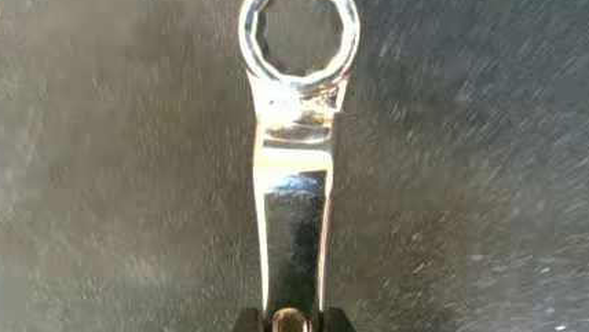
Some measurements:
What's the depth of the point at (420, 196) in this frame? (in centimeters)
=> Roughly 26.3 centimeters
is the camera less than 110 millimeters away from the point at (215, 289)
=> No
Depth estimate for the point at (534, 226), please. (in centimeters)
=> Roughly 23.9 centimeters
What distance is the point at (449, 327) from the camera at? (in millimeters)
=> Roughly 234 millimeters
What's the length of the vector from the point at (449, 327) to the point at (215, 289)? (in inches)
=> Roughly 5.4 inches
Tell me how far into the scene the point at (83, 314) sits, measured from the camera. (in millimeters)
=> Roughly 302 millimeters
